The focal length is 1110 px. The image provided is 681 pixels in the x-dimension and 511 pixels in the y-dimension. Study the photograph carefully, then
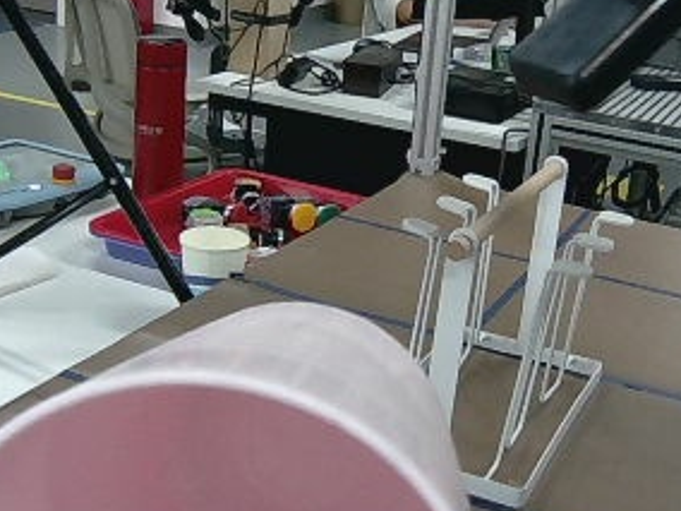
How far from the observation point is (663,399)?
2.961 feet

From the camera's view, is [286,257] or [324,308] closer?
[324,308]

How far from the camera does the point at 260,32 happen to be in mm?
2247

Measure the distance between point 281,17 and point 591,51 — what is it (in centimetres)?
213.2

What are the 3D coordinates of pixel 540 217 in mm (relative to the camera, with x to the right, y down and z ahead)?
(162, -31, 894)

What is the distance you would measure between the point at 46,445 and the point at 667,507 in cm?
64.7

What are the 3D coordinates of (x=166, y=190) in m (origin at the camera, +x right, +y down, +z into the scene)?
(-0.224, -0.084, 1.452)

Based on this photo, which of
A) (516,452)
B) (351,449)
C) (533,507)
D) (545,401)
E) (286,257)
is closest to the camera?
(351,449)

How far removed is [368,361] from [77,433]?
0.049m

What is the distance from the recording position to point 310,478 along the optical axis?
0.217m

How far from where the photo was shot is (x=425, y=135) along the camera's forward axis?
4.640 feet

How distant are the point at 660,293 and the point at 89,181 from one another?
0.733m

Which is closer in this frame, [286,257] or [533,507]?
[533,507]

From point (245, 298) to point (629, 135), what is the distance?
1.067 metres

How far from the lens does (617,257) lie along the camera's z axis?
3.996 feet

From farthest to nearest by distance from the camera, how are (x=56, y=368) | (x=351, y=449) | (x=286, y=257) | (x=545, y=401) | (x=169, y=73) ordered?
(x=169, y=73)
(x=286, y=257)
(x=56, y=368)
(x=545, y=401)
(x=351, y=449)

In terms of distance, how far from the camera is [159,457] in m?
0.207

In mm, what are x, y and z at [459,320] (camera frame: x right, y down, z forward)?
(76, 41, 711)

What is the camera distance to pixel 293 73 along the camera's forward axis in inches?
91.73

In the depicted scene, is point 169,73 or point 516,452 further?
point 169,73

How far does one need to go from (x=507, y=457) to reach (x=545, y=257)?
0.620ft

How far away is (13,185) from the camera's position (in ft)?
4.589

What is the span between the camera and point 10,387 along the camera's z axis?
0.997 meters
